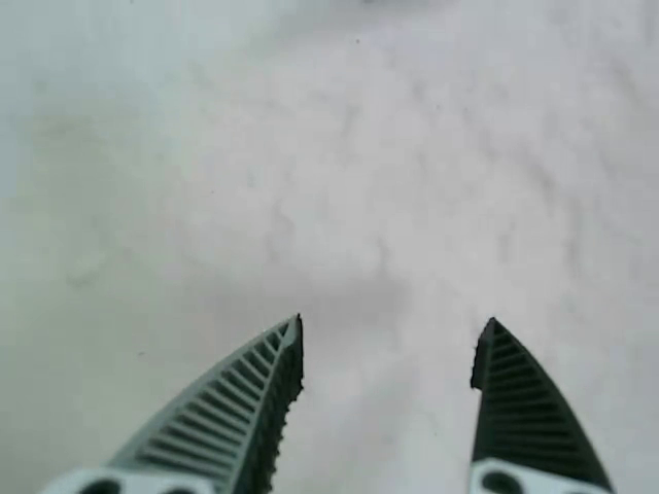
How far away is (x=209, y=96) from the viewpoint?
0.165 m

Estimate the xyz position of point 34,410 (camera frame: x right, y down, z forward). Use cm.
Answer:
(-10.7, 5.8, 16.8)

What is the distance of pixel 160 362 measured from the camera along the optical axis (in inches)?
6.39

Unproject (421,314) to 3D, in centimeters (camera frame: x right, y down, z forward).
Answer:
(3.0, 2.1, 15.1)

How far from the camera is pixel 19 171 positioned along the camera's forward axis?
0.570 feet

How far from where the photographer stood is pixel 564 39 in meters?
0.149

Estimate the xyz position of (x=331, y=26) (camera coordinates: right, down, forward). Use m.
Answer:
(0.000, -0.076, 0.160)

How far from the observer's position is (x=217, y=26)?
0.544 ft

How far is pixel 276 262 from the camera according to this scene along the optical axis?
0.159 metres

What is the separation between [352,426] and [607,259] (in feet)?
0.314

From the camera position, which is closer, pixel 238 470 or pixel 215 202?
pixel 238 470

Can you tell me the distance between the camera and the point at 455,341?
5.88 inches

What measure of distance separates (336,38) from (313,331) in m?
0.100

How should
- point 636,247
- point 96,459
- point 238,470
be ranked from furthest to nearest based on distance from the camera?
point 96,459, point 636,247, point 238,470

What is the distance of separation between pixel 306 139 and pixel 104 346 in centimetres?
10.2

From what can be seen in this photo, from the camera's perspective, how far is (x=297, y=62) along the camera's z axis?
16.1cm

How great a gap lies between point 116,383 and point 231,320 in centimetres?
4.7

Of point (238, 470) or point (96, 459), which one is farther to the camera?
point (96, 459)

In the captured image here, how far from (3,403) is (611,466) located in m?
0.207

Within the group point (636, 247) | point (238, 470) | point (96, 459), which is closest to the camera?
point (238, 470)

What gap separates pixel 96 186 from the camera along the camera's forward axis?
16.9cm

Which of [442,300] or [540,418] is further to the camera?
[442,300]

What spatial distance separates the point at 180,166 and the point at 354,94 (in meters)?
0.066
